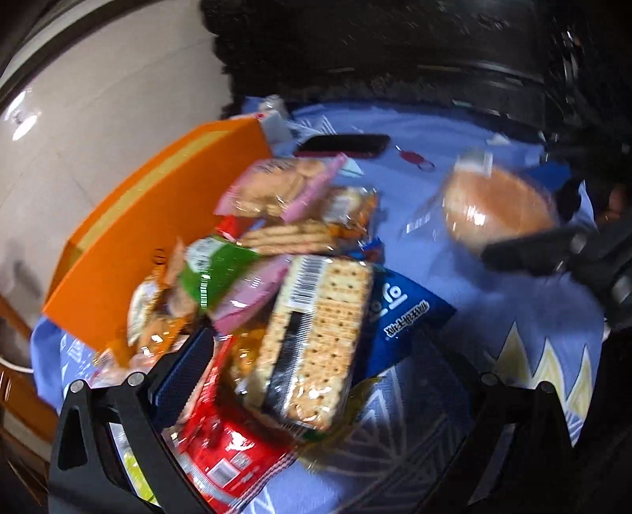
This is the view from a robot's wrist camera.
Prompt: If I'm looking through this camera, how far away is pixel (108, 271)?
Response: 0.181 m

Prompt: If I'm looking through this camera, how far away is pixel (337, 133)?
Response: 0.414 m

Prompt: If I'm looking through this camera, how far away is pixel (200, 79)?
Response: 0.454 m

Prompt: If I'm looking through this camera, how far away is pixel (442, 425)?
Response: 0.106 m

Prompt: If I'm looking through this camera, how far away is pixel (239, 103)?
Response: 0.488 m

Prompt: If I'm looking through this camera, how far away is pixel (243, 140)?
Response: 0.229 m

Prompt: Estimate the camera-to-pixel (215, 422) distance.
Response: 0.119 m

